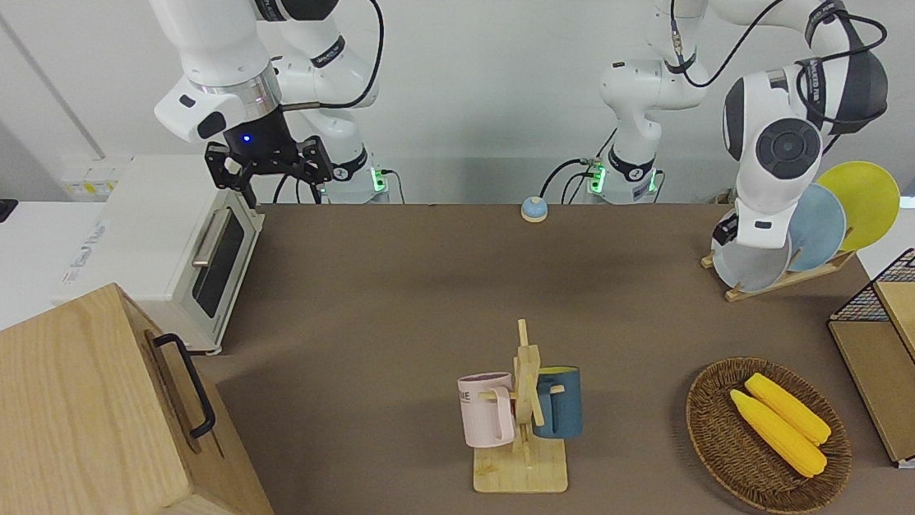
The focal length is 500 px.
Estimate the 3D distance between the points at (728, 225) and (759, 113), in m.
0.243
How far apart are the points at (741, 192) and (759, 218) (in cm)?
4.9
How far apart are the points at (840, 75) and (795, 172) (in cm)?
13.8
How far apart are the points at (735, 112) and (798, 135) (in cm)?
9.6
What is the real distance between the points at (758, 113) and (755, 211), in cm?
15.0
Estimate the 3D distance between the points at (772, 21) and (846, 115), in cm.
21.4
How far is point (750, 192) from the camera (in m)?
0.679
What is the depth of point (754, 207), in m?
0.720
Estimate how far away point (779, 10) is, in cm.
71.8
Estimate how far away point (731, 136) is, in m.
0.676
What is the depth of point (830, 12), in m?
0.663
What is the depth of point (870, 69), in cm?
60.5
